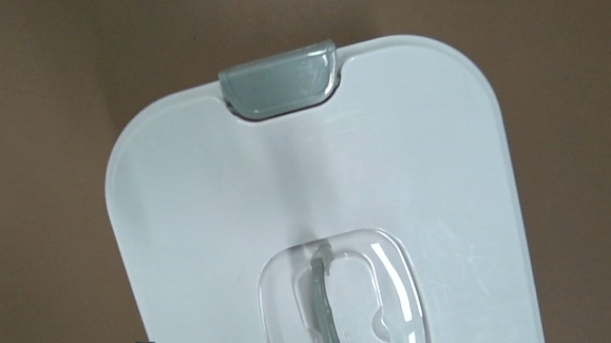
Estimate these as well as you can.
Width-wise, the grey plastic clip at x=280, y=84 comes in at 2.9 cm.
The segment joining the lid at x=310, y=239 and the grey plastic clip at x=280, y=84 has a length of 8.7 cm.
The longest side of the grey plastic clip at x=280, y=84 is approximately 6.1 cm.
